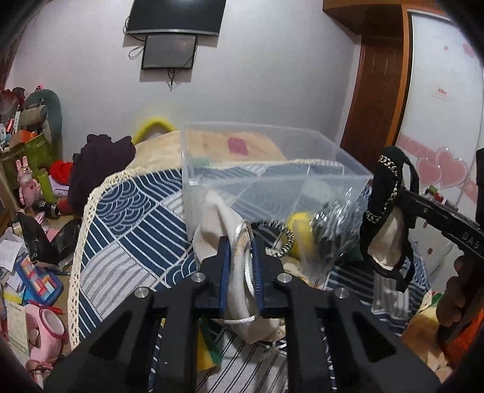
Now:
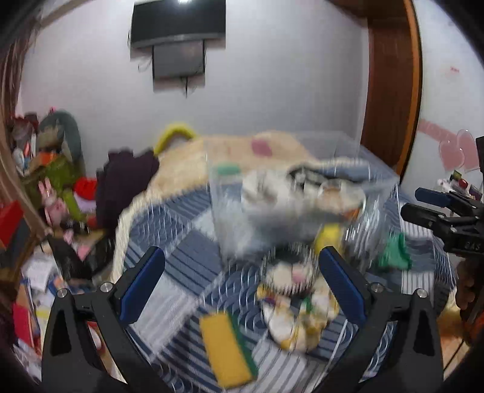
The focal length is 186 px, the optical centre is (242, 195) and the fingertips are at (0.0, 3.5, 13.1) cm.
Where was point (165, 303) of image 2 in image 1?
[124, 277]
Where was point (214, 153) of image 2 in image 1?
[191, 146]
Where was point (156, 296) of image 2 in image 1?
[116, 270]
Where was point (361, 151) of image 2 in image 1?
[338, 149]
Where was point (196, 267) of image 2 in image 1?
[160, 246]
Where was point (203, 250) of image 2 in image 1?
[169, 230]
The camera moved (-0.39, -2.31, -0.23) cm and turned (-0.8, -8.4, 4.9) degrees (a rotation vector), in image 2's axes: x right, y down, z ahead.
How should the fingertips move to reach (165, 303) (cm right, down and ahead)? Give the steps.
In image 1: (124, 277)
Lens distortion: too large to triangulate
Depth ≈ 15.7 cm
Right of the camera ≈ -7.9 cm
Down from the camera ≈ 11.1 cm
From the fingertips = (right, down, depth) - fingertips = (-7.9, 11.1, 15.7) - (0.0, 3.5, 13.1) = (-7.9, 7.6, 2.6) cm
Would the fingertips close on that exact spot? no
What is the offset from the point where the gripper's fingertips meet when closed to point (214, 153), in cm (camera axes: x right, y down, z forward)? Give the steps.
In image 1: (191, 146)
Lens distortion: too large to triangulate
Depth ≈ 28.4 cm
Right of the camera ≈ -4.3 cm
Down from the camera ≈ -6.6 cm
From the fingertips = (right, down, depth) - fingertips = (-4.3, -6.6, 28.4) - (0.0, 3.5, 13.1) = (-4.3, -10.1, 15.3) cm
Would the fingertips close on that exact spot? no
